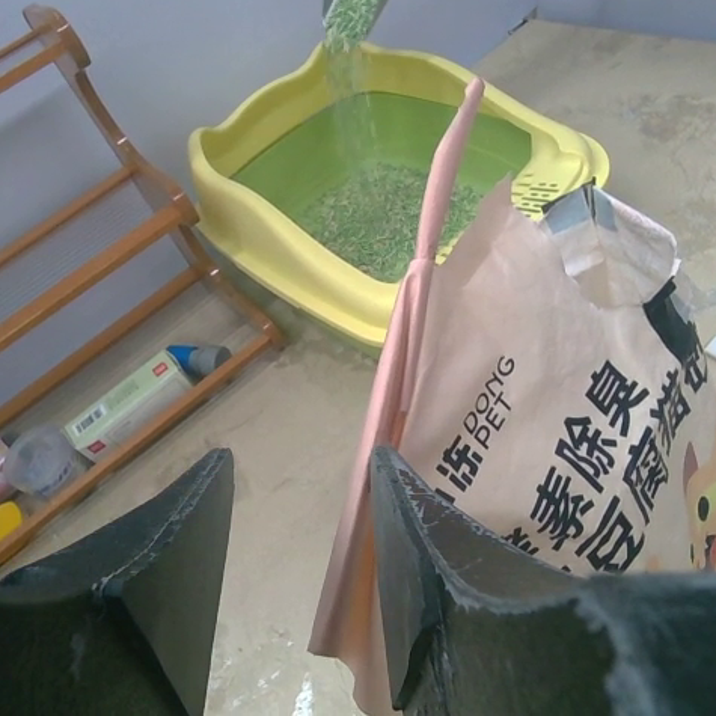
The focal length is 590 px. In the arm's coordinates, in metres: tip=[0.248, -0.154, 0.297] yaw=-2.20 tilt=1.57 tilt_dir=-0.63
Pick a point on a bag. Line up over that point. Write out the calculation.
Bag: at (564, 418)
Going straight down, the gripper lands at: (462, 701)
Offset right in the image ≈ 0.074 m
Offset up in the image ≈ 0.041 m
Image right, in the arm's axes = (cos(yaw), sin(yaw)) = (cos(-2.20), sin(-2.20)) = (-0.589, -0.808)
Image up, in the arm's axes = (-sin(yaw), cos(yaw)) = (0.808, -0.589)
Move = offset right × image right + offset up × image up = 0.074 × (-0.589, -0.808) + 0.041 × (0.808, -0.589) = (-0.010, -0.084) m
Target = tip + move = (0.248, -0.154) + (-0.010, -0.084) = (0.238, -0.238) m
Length of the move = √((-0.010)² + (-0.084)²) = 0.085 m
Lined up before the move (within 0.02 m)? 0.085 ≥ 0.02, so no
